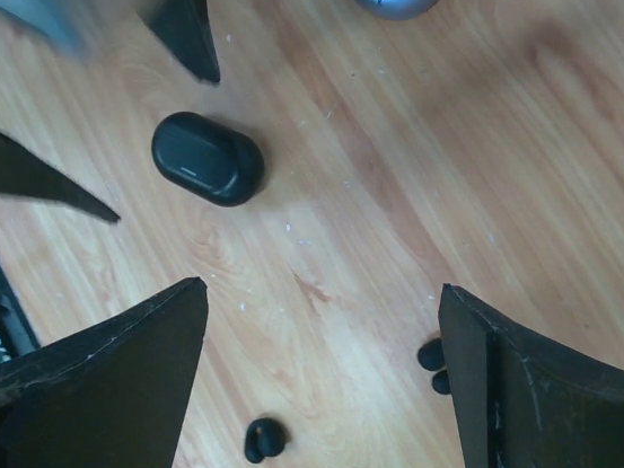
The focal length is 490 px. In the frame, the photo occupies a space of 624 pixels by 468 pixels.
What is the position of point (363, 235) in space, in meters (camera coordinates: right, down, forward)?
(0.026, 0.001, 0.243)

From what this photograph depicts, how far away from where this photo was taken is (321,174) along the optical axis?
0.818 feet

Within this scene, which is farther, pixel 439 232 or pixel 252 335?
pixel 252 335

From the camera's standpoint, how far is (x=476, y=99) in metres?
0.21

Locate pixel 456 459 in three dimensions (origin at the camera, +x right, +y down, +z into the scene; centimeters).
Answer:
(7.2, 11.2, 23.6)

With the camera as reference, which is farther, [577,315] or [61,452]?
[577,315]

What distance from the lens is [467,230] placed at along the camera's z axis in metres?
0.22

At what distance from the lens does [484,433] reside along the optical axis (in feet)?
0.32

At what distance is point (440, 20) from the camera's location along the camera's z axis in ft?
0.71

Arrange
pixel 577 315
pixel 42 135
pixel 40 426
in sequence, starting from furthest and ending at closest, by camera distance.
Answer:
pixel 42 135
pixel 577 315
pixel 40 426

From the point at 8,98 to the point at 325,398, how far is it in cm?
28.7

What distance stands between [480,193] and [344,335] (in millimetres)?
100

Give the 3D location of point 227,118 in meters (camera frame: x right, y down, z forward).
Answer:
(-0.046, -0.063, 0.268)

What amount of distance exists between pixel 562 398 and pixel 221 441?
0.873 feet

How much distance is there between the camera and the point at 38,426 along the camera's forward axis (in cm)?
6.9

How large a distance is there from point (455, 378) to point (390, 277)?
4.69 inches

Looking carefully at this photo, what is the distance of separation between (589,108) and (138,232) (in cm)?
25.2

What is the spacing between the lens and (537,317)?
0.701ft

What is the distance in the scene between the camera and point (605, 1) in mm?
191

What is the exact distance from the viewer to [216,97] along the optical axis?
0.27 m

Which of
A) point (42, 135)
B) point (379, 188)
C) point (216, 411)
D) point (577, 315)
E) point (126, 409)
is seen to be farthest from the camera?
point (42, 135)

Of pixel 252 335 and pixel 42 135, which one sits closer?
pixel 252 335

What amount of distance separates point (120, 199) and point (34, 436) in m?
0.25
